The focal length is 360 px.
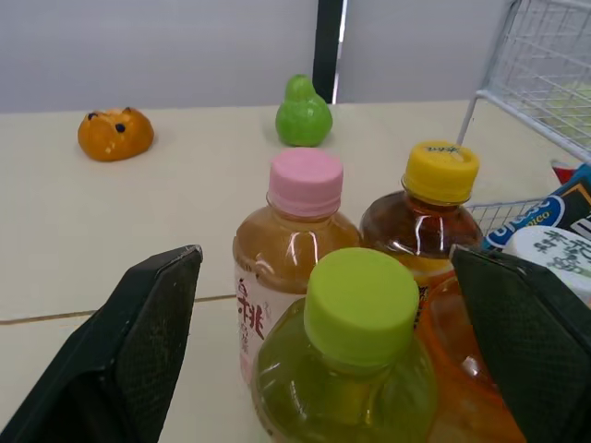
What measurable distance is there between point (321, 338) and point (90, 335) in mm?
52

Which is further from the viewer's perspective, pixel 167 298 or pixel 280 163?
pixel 280 163

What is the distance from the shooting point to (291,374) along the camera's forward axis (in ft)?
0.336

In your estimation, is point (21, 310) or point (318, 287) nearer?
point (318, 287)

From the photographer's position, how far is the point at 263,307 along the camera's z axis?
16.2 centimetres

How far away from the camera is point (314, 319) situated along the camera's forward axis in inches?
3.63

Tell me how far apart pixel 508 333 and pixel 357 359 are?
0.034 metres

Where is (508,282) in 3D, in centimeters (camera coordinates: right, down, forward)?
(4.5, 1.3, 7.7)

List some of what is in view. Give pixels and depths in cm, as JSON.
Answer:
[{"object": "pink-capped bottle", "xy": [306, 184], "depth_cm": 13.6}]

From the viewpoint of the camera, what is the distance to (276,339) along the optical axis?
0.115 m

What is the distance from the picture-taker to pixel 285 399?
0.331ft

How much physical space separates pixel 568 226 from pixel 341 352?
209 mm

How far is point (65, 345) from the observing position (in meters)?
0.060

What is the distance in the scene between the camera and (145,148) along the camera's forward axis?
45.3cm

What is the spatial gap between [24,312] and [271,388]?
245 mm

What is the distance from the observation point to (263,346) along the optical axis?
120mm

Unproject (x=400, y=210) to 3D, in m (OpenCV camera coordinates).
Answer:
(0.048, -0.005, 0.170)

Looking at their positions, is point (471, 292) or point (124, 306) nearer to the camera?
point (124, 306)
